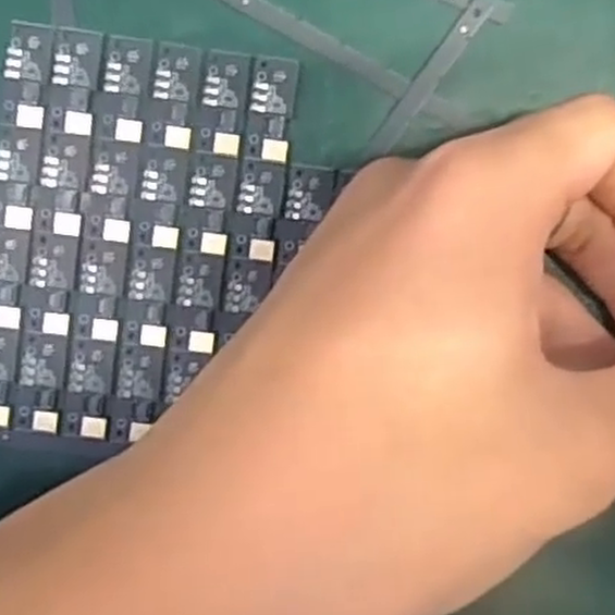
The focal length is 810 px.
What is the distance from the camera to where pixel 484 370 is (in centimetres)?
14.0

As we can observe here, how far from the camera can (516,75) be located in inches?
8.01

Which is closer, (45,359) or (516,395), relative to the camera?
(516,395)

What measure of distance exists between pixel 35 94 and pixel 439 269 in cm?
12.0

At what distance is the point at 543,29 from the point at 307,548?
0.14 meters

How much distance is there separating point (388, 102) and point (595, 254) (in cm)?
6.4

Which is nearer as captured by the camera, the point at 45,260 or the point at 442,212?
the point at 442,212

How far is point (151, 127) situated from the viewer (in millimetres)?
205

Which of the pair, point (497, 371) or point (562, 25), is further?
point (562, 25)

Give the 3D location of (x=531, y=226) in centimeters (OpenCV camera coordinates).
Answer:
(4.2, -1.5, 14.8)

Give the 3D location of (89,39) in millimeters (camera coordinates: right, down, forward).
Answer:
(-54, -67, 203)

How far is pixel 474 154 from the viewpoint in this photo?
14.8 cm

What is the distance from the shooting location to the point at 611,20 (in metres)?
0.20

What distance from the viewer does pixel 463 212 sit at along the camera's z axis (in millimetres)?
144

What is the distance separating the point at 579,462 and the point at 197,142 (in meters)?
0.12

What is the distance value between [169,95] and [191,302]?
52mm

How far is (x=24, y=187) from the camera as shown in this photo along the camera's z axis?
0.680 ft

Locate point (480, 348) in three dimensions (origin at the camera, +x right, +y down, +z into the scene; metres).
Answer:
(0.030, 0.007, 0.140)

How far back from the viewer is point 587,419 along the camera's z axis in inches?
5.66

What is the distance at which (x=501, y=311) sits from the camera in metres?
0.14

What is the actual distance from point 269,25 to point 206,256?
6.0 cm
